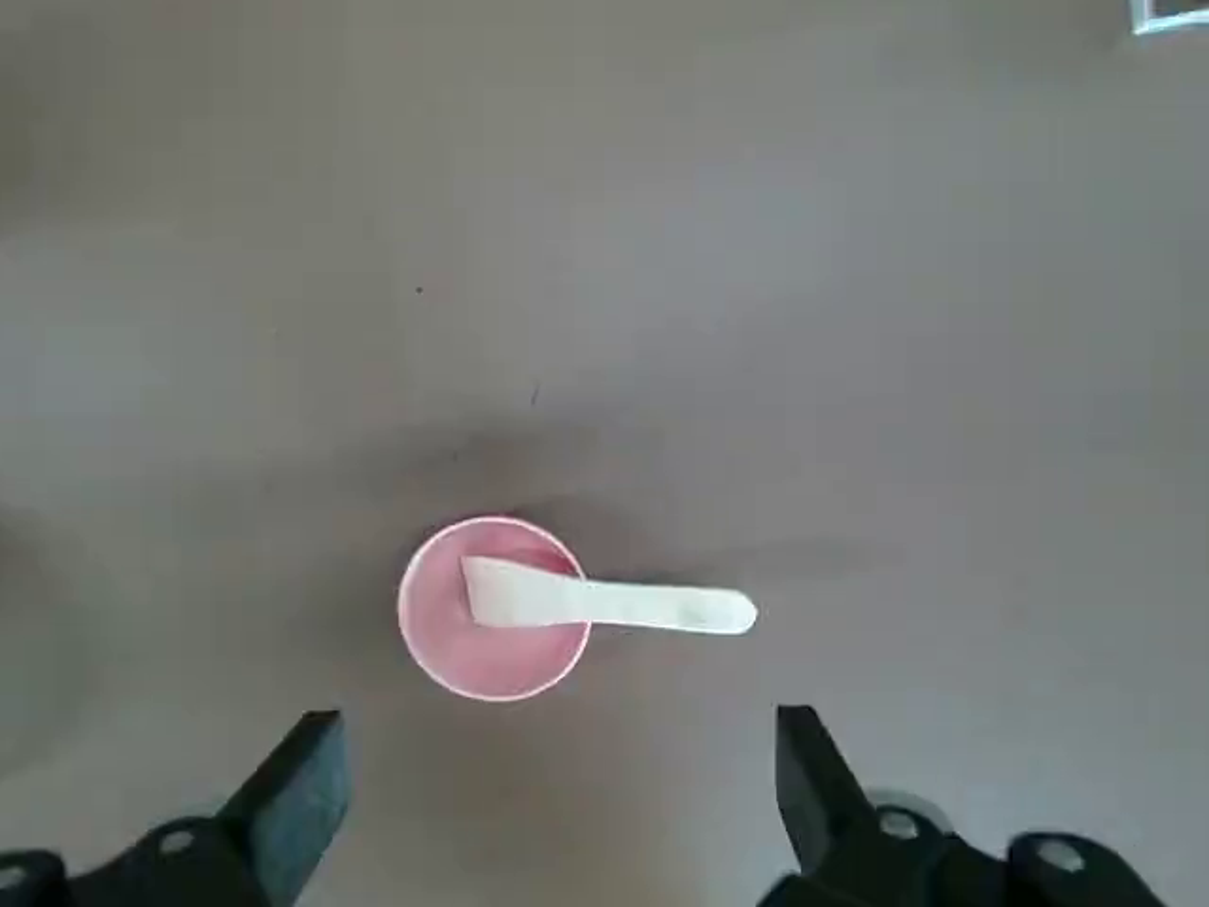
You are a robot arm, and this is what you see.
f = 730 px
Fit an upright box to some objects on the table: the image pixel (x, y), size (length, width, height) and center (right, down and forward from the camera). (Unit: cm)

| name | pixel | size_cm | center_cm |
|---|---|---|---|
| pink bowl | [437, 624] | [11.5, 11.4, 5.4] | [-7.0, 9.4, 48.0] |

